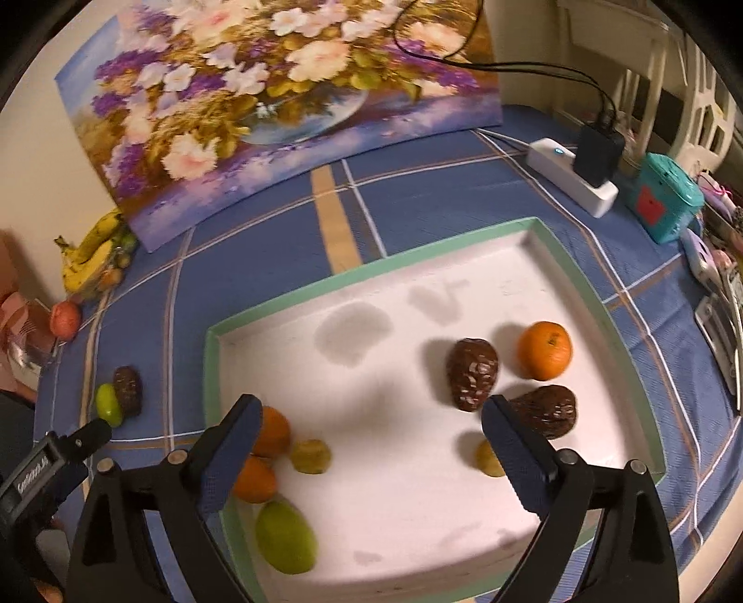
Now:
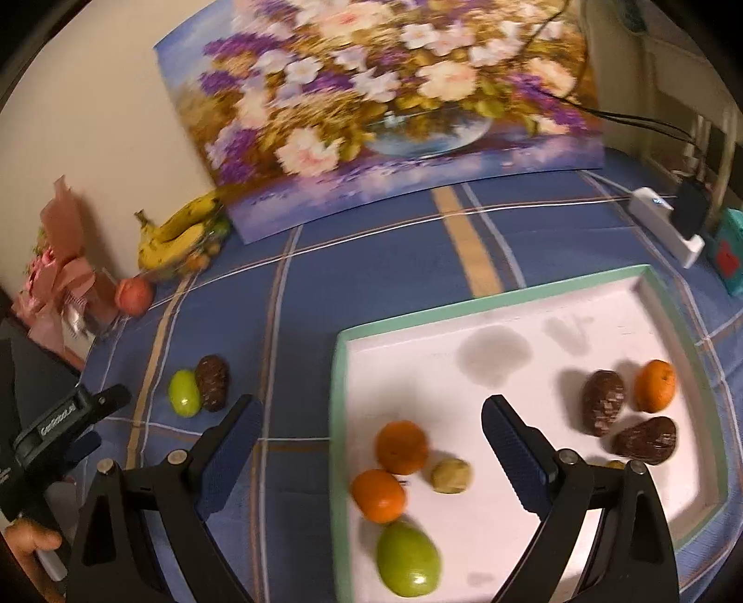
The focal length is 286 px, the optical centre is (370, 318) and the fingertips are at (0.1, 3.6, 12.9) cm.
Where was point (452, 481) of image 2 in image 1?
[313, 461]
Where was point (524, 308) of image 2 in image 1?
[383, 280]
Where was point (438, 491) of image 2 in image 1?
[302, 471]
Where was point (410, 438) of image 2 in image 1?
[272, 423]
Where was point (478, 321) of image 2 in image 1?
[335, 300]
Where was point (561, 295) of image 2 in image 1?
[427, 261]
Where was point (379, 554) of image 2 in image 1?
[258, 532]
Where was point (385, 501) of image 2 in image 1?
[256, 483]
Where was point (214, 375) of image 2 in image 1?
[126, 384]
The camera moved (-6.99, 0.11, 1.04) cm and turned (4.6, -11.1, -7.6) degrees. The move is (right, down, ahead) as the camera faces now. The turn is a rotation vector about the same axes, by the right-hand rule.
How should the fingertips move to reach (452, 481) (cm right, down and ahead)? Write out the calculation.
Match in image 1: (313, 461)
Lens distortion: too large to triangulate
Estimated depth ≈ 14.7 cm
Right of the camera ≈ 4.9 cm
Down from the camera ≈ 9.8 cm
Offset = (right, down, depth) − fingertips = (4.9, 9.8, 14.7) − (0.1, 3.6, 12.9) = (4.8, 6.2, 1.8) cm
Between the fingers? no
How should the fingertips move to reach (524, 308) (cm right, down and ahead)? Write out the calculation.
Match in image 1: (383, 280)
Lens distortion: too large to triangulate
Estimated depth ≈ 20.7 cm
Right of the camera ≈ 12.4 cm
Down from the camera ≈ -0.8 cm
Offset = (right, down, depth) − fingertips = (12.4, -0.8, 20.7) − (0.1, 3.6, 12.9) = (12.3, -4.4, 7.8) cm
Between the fingers? no
